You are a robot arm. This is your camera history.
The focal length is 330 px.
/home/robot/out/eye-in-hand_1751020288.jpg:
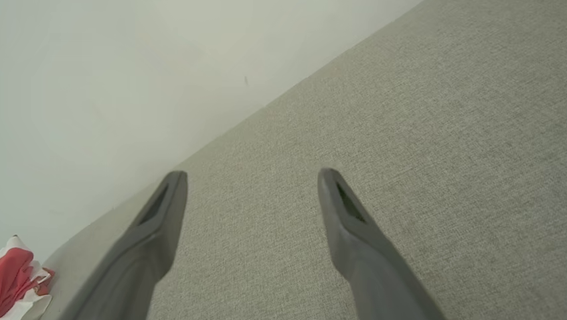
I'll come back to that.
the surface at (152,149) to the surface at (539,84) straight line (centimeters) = 64.5
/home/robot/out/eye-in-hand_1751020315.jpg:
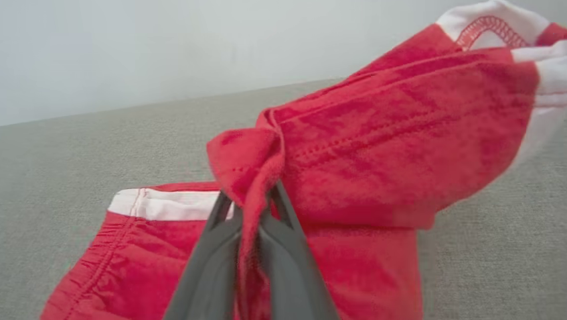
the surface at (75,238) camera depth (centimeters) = 25.6
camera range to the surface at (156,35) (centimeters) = 56.1
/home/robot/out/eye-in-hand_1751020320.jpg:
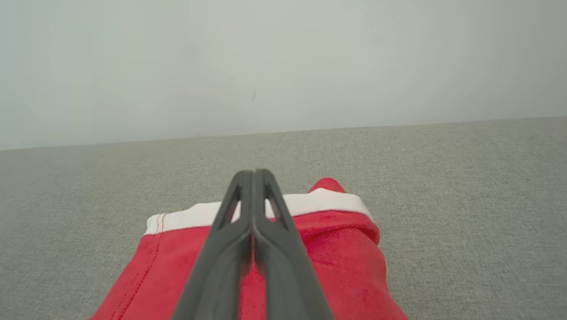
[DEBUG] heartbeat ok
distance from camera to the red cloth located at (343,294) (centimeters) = 15.3
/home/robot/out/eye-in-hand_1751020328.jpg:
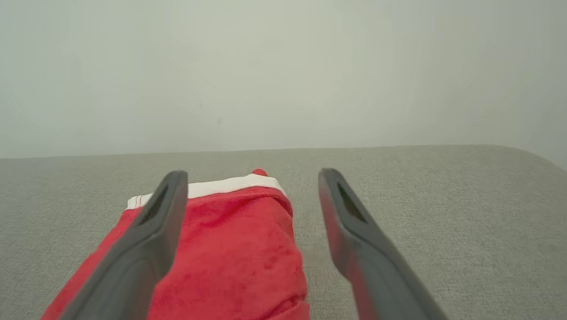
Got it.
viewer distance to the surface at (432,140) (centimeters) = 65.0
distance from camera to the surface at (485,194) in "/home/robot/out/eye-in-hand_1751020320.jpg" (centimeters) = 27.2
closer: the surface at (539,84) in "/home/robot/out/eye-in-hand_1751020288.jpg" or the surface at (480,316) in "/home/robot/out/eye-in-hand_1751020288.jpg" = surface at (480,316) in "/home/robot/out/eye-in-hand_1751020288.jpg"
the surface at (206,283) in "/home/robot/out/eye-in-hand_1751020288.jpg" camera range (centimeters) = 26.4
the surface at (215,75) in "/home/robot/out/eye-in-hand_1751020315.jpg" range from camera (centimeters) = 59.2
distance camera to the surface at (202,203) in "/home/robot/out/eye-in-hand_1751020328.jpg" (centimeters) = 25.2
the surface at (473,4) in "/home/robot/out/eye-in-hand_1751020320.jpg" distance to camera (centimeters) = 47.0
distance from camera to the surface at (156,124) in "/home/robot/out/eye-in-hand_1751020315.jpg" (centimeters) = 39.0
